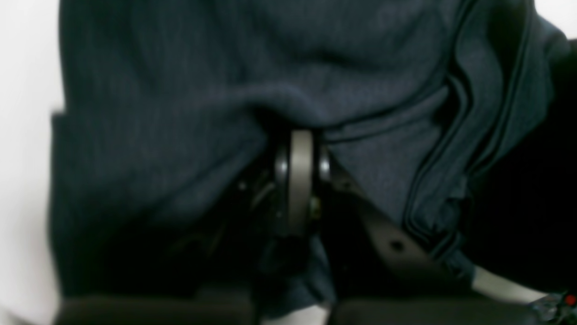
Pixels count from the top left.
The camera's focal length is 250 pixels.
Taking depth into account, what's the distance between the T-shirt at (179,88) and the spot at (434,193)?
Answer:
14 cm.
Taking depth into account, what's the distance between the spot at (218,233) and the spot at (353,190)?
Answer:
4 cm.
Taking depth into account, what's the distance between the spot at (132,105) and the spot at (246,93)?
Answer:
4 cm.
Taking depth into account, what's the distance between the spot at (459,77) and the spot at (312,179)?
Answer:
10 cm.
Relative to the camera, is the T-shirt at (179,88) nearer than the spot at (434,193)? Yes or no?
Answer:
Yes.
